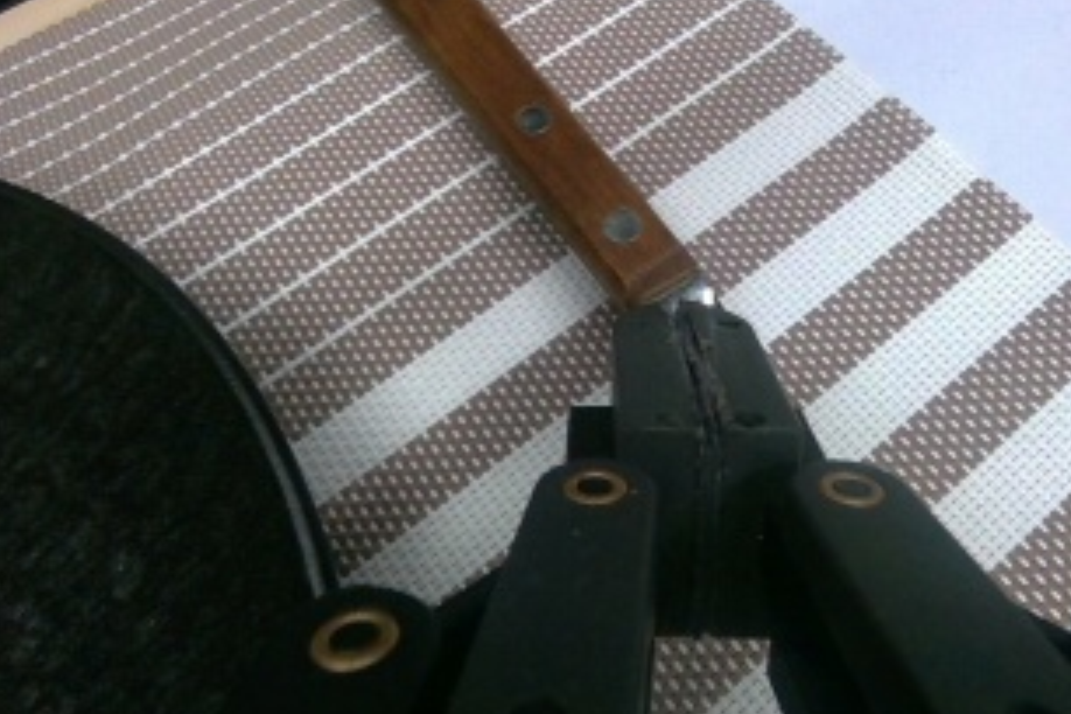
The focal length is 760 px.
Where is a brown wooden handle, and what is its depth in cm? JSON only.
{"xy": [596, 204], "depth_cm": 11.0}
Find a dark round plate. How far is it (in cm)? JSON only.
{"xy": [96, 547], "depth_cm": 9.9}
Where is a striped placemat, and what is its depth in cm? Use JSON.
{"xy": [225, 113], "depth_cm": 15.0}
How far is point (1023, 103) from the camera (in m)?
0.14
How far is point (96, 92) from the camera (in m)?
0.16
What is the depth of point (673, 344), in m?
0.09
